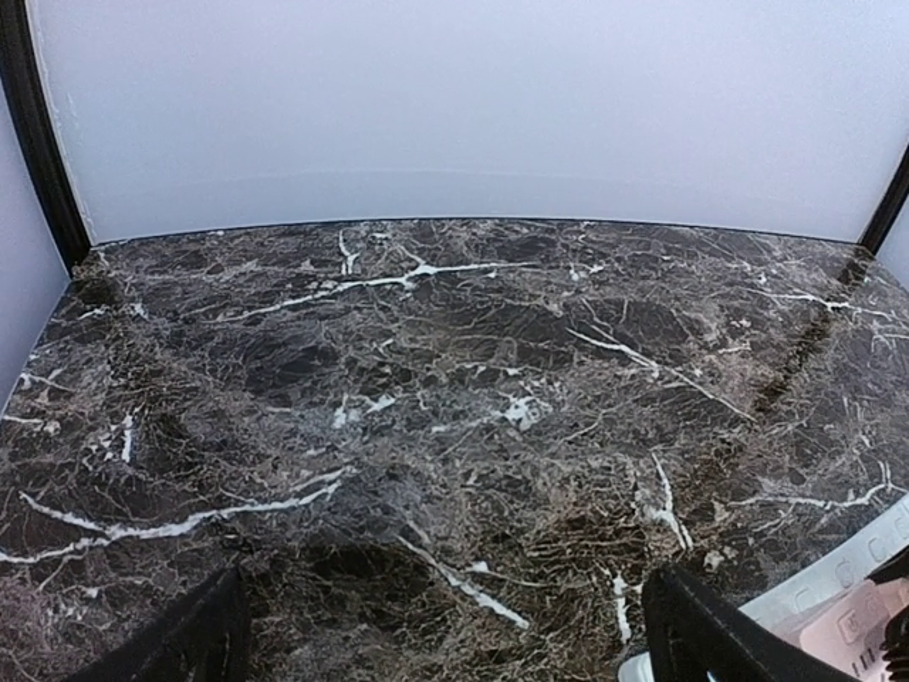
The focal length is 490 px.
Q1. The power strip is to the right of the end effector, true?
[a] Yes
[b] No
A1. [a]

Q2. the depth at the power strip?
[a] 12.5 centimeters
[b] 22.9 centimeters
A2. [b]

